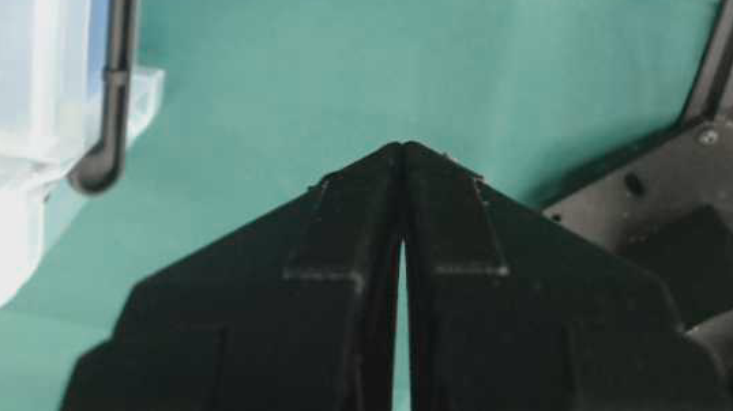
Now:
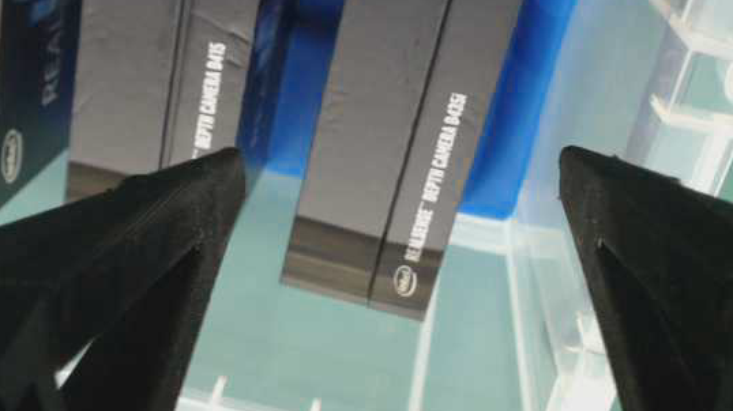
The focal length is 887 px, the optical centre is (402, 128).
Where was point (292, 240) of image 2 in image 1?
out of view
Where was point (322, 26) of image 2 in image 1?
out of view
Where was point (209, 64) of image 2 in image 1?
out of view
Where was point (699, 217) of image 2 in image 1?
on the gripper
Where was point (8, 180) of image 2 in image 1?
out of view
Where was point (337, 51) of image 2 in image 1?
out of view
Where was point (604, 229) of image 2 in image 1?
on the gripper
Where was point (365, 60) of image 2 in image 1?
out of view
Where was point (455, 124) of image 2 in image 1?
out of view
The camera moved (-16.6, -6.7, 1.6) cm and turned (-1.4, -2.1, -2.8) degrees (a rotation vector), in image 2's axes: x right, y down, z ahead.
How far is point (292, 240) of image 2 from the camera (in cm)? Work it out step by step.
Match in image 1: out of view, so can't triangulate
Depth ≈ 30.0 cm
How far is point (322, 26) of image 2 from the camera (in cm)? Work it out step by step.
Match in image 1: out of view, so can't triangulate
Depth ≈ 36.9 cm
